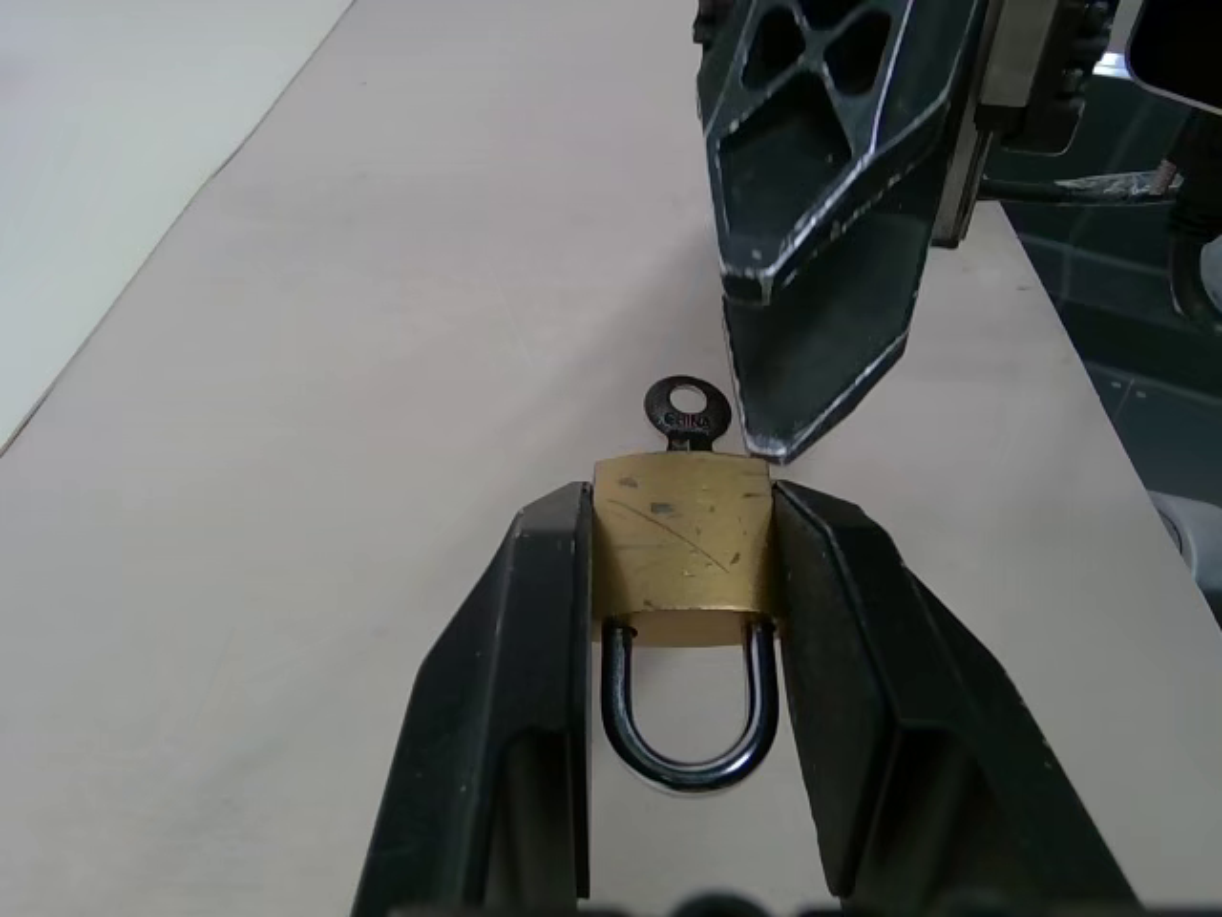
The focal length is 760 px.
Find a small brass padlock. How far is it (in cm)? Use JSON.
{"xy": [684, 558], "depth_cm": 9.1}
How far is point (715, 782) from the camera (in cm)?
8.5
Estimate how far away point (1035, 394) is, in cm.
28.2
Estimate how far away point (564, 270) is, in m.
0.323
